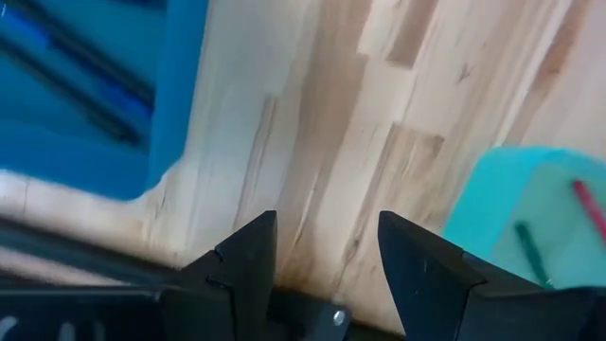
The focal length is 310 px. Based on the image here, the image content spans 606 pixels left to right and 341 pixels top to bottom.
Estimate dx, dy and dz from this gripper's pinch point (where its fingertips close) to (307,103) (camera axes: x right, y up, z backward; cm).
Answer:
(-0.8, 7.3, -12.9)

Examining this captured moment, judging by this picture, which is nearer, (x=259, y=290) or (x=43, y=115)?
(x=259, y=290)

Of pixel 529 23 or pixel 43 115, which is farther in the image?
pixel 43 115

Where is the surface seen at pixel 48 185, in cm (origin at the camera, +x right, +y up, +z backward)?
(-22.4, -1.0, -26.6)

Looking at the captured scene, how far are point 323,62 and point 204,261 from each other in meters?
0.197

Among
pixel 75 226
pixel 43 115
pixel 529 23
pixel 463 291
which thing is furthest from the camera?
pixel 75 226

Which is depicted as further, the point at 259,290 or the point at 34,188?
the point at 34,188

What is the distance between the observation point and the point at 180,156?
0.247 metres

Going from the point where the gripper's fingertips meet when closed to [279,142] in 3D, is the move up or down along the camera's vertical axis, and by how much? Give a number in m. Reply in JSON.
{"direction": "up", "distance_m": 0.044}

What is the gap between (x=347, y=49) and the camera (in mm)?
228

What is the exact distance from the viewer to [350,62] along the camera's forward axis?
0.230 metres

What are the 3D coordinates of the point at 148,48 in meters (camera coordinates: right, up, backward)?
(-0.121, 0.096, -0.234)

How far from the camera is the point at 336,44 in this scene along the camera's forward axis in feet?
0.748

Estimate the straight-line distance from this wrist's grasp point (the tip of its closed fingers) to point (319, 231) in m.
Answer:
0.157

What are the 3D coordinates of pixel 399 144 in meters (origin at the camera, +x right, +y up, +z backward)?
(0.074, 0.023, -0.243)

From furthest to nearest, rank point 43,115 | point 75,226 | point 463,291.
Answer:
1. point 75,226
2. point 43,115
3. point 463,291

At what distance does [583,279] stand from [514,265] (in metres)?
0.061

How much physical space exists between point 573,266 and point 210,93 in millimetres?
335

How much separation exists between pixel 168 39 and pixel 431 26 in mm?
179

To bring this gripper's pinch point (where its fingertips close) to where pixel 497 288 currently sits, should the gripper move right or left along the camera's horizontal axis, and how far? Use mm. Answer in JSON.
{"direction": "right", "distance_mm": 27}

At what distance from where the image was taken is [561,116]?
0.232 meters

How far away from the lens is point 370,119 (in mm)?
239

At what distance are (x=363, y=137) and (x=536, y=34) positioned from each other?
5.65 inches

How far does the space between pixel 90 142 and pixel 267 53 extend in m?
0.166

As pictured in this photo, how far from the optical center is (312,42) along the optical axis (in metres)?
0.228

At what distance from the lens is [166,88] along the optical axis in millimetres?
187

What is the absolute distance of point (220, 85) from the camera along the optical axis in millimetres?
239
